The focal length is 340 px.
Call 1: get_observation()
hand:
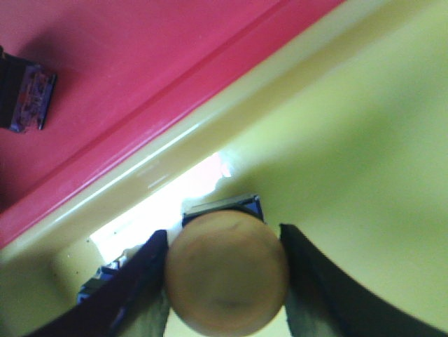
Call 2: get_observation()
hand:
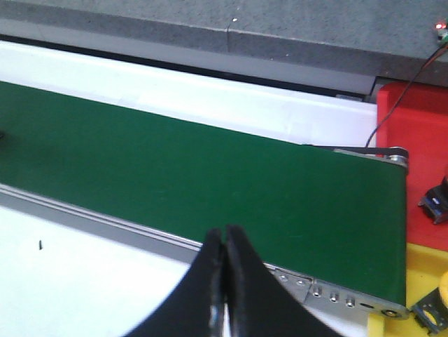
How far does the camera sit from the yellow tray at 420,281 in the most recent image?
36.3 cm

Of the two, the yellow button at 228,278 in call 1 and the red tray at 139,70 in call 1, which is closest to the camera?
the yellow button

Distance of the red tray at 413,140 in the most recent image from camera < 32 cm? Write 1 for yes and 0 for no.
0

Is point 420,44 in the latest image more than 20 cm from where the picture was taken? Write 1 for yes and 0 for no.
1

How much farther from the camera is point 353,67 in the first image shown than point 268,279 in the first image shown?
8.5 cm

